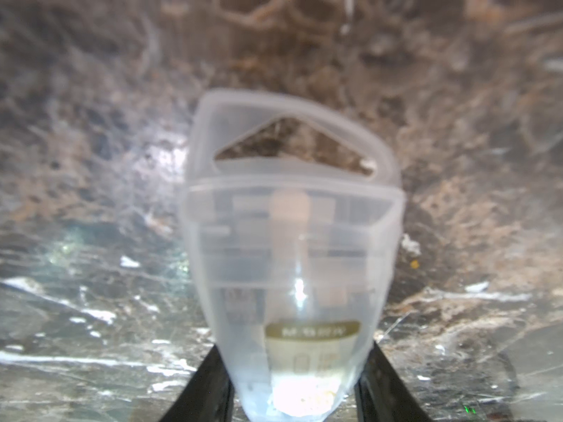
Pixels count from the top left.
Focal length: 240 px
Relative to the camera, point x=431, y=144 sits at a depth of 1.8 inches.
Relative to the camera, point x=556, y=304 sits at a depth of 3.3 inches.
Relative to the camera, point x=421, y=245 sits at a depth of 2.5 inches.
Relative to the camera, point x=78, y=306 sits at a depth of 3.3 inches.
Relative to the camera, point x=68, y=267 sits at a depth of 2.8 inches.
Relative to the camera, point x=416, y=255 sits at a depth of 2.6 inches.
